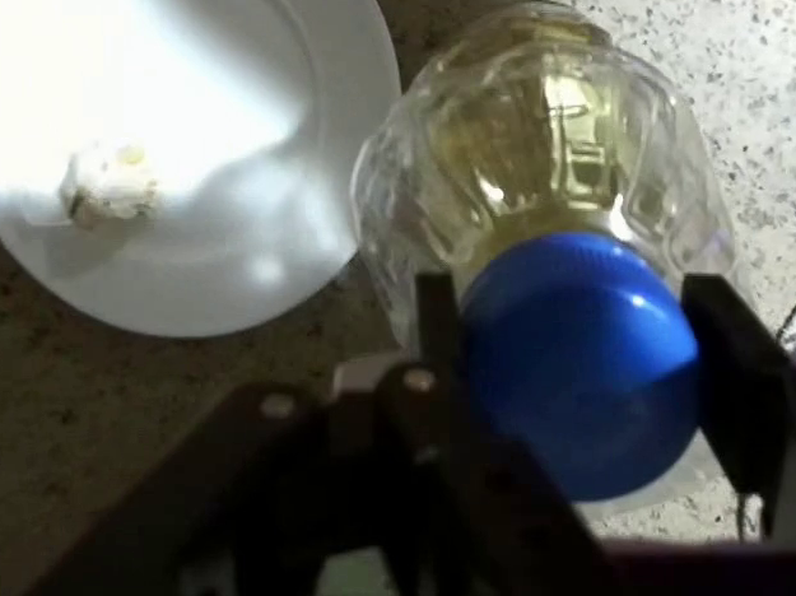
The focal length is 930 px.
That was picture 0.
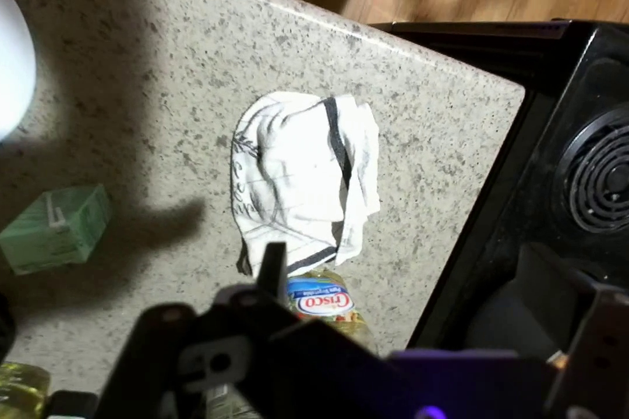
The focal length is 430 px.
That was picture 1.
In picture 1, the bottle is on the left.
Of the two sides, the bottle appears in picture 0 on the right.
